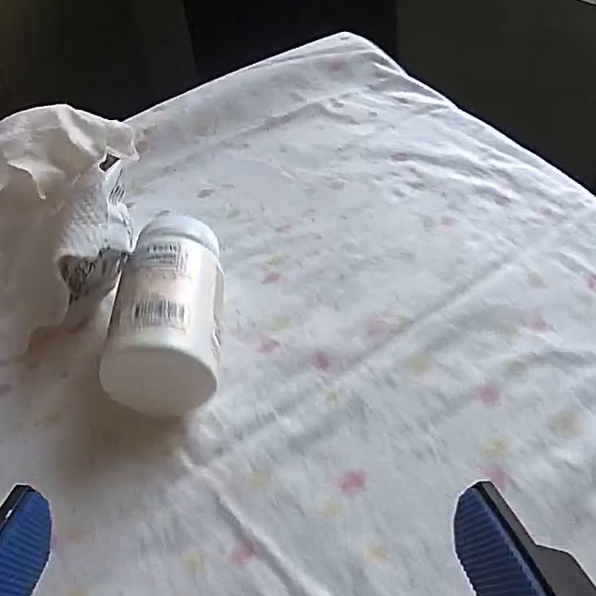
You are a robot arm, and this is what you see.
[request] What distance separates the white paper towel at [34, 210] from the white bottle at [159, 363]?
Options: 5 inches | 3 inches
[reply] 5 inches
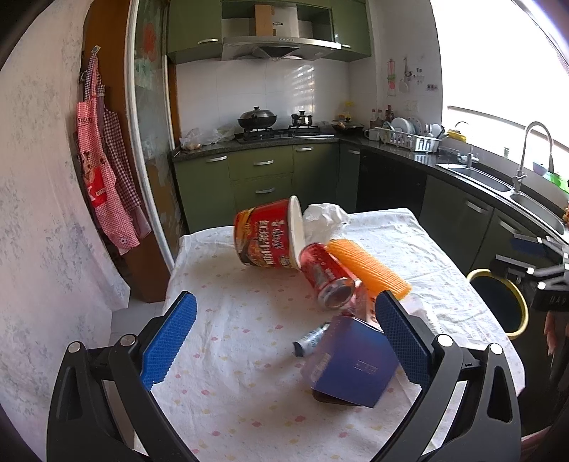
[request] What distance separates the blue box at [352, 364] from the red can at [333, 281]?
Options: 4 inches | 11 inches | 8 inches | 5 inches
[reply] 5 inches
